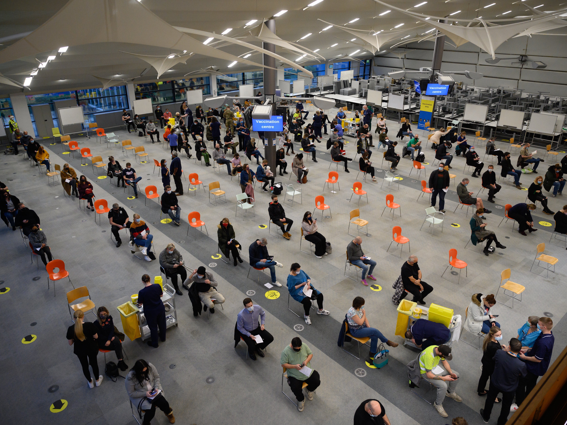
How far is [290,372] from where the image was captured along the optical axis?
590cm

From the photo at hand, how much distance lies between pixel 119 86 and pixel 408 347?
25.0m

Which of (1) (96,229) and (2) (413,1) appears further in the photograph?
(2) (413,1)

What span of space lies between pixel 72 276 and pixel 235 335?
16.1ft

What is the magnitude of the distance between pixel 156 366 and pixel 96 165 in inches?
449

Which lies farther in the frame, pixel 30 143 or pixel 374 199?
pixel 30 143

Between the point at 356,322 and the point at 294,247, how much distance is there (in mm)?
4211

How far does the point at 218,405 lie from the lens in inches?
235

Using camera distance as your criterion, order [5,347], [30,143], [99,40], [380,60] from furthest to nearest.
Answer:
1. [380,60]
2. [30,143]
3. [5,347]
4. [99,40]

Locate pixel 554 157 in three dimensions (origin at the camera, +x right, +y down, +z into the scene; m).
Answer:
(12.73, -2.59, 18.13)

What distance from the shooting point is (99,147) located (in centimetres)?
2012

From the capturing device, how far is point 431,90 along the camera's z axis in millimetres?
22156

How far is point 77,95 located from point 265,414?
24193 millimetres

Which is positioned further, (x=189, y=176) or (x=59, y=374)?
(x=189, y=176)

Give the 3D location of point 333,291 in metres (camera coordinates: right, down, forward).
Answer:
(1.13, 1.79, 8.69)

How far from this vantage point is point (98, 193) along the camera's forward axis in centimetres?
1424

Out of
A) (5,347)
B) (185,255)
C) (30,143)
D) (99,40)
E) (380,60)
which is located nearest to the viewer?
(99,40)

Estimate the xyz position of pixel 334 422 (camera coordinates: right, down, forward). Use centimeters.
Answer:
(75, 311, 570)

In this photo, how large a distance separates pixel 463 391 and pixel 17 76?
667 inches

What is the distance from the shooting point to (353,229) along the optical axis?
11.6m

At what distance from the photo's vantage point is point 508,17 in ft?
79.1

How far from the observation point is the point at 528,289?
881 cm

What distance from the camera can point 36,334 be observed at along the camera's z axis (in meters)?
7.48
